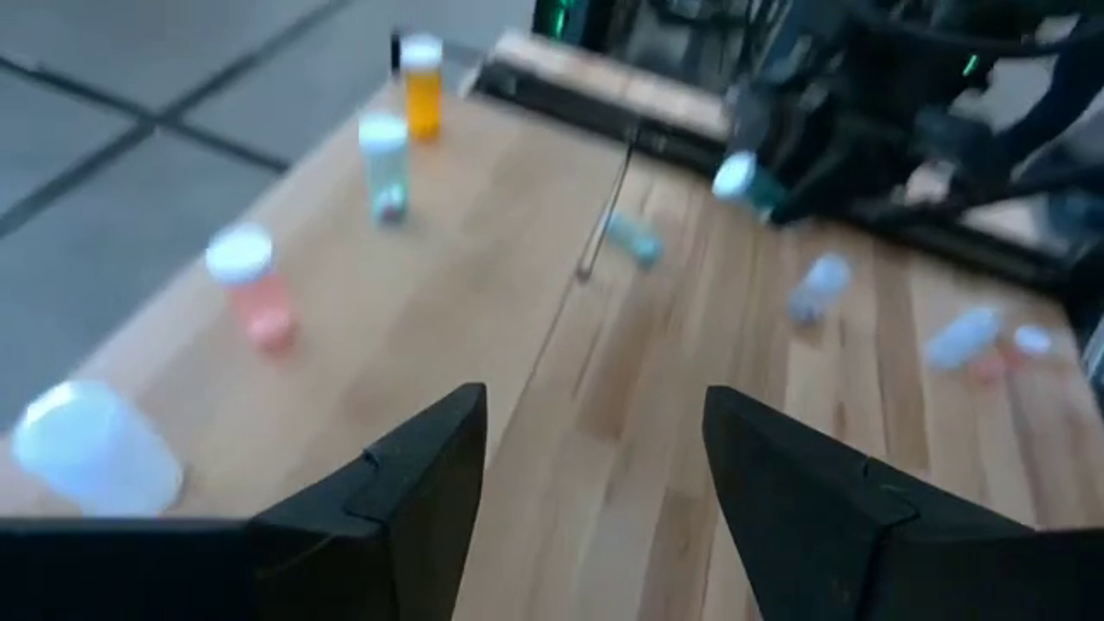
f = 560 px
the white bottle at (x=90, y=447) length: 6.2 cm
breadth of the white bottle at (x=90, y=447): 3.8 cm
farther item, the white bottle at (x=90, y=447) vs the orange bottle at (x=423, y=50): the orange bottle
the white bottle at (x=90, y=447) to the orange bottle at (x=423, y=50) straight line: 28.6 cm
